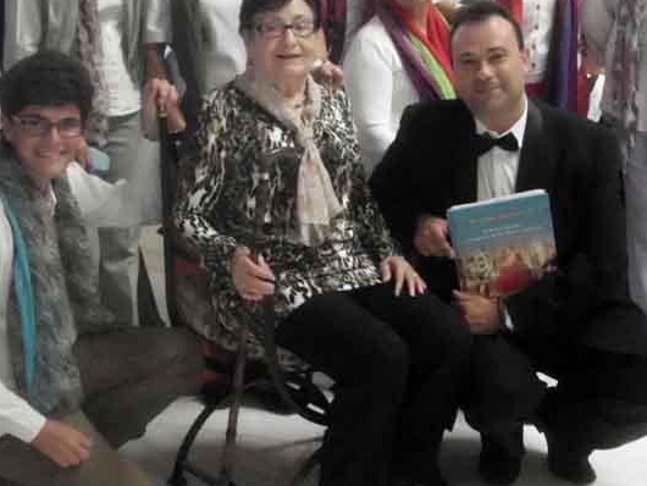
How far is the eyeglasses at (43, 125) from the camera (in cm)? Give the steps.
Opposite edges: (11, 122), (83, 128)
True span ≈ 14.4 cm
Apparent span = √((83 - 11)² + (128 - 122)²) = 72 px
Focal length ≈ 1270 px
Depth = focal length × true span / apparent span = 1270 × 14.4 / 72 = 254.0 cm
